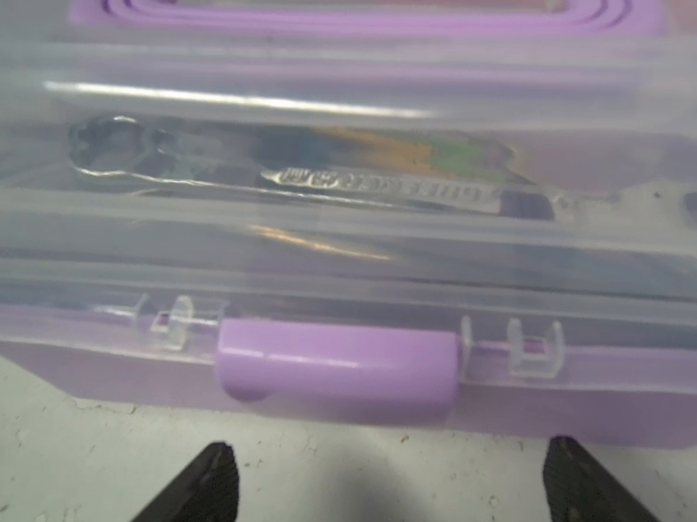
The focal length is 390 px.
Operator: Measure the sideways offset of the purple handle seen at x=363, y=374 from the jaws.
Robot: left by 5 millimetres
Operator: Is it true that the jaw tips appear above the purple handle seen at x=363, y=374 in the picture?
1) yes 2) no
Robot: 2)
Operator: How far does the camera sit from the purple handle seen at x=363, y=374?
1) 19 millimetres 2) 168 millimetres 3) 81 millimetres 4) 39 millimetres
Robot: 3)
